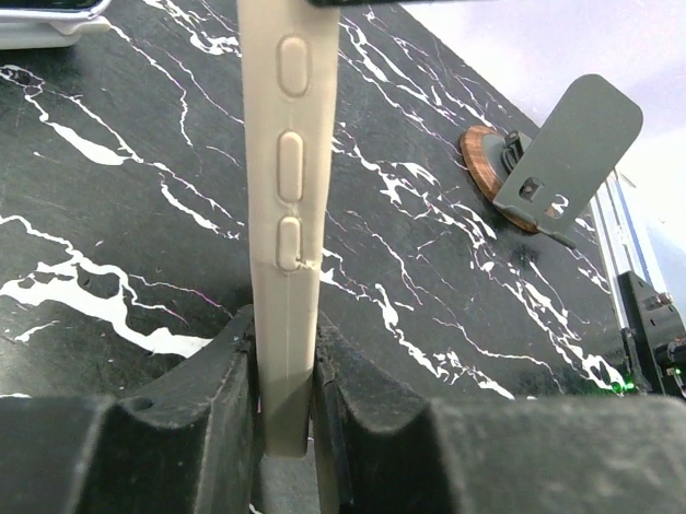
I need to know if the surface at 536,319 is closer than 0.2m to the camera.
no
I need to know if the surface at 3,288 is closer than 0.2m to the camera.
yes
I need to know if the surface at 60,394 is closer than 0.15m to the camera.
yes
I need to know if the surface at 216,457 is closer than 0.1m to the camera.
yes
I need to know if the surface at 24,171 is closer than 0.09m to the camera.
no
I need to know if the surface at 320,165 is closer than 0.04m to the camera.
no
